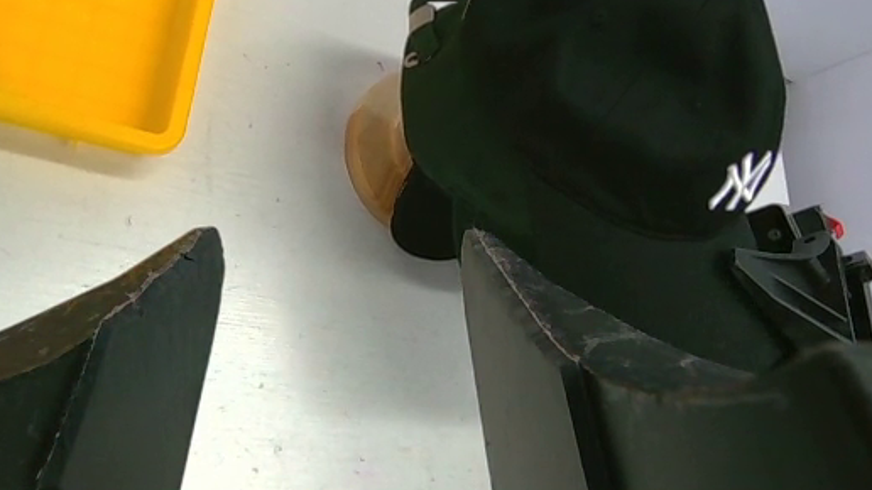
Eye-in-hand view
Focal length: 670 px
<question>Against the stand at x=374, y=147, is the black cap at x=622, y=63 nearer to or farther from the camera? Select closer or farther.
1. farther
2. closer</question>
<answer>2</answer>
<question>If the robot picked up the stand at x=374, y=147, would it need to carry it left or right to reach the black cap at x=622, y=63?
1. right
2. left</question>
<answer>1</answer>
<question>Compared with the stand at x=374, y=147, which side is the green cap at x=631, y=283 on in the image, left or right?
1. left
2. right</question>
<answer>2</answer>
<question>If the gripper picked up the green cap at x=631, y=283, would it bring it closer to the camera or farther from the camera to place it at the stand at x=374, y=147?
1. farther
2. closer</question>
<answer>1</answer>
